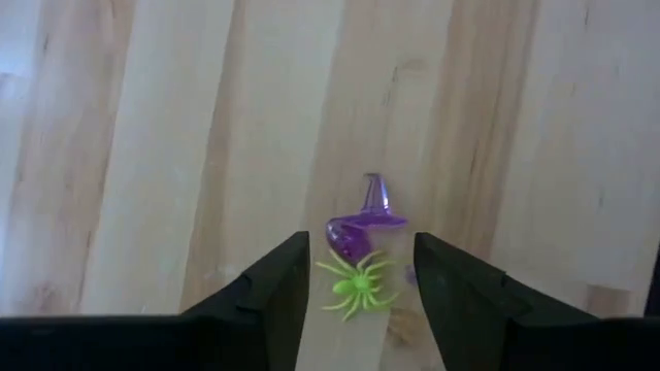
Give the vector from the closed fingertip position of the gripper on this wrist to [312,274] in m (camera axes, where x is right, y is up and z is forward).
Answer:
(-0.019, -0.017, 0.031)

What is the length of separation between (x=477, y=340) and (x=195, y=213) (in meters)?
0.12

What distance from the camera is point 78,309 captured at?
149 mm

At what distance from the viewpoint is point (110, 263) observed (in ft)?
0.48

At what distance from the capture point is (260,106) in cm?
14.0

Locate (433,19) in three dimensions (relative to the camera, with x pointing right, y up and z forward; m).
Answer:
(0.041, 0.069, 0.134)

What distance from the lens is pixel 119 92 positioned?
0.475 feet

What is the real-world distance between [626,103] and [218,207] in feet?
0.56

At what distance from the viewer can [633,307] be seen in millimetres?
131

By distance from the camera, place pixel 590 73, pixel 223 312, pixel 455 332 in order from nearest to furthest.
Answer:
pixel 223 312 → pixel 455 332 → pixel 590 73

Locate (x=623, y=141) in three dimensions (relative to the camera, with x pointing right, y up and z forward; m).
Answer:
(0.114, 0.018, 0.130)

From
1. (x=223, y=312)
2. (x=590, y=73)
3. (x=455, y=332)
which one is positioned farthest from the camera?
(x=590, y=73)

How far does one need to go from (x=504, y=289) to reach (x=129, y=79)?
0.528 feet

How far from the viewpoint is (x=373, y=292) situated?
0.14 m

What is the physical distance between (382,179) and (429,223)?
0.03 meters

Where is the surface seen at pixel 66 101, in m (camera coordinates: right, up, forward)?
(-0.118, 0.039, 0.147)

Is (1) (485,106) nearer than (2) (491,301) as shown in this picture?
No

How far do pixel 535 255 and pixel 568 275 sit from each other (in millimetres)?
15

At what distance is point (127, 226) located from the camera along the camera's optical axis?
14.6 cm

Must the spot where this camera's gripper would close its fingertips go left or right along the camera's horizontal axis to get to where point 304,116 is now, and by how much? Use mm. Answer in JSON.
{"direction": "left", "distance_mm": 22}

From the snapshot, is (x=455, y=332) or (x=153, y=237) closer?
(x=455, y=332)

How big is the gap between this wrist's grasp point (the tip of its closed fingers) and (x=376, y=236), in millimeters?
29

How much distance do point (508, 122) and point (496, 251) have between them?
0.05 metres

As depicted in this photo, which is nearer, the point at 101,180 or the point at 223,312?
the point at 223,312

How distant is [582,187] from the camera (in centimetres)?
13.1

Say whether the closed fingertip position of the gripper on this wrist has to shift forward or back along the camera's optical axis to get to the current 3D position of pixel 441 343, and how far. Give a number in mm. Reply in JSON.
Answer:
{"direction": "back", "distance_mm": 24}

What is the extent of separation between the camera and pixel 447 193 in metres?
0.14
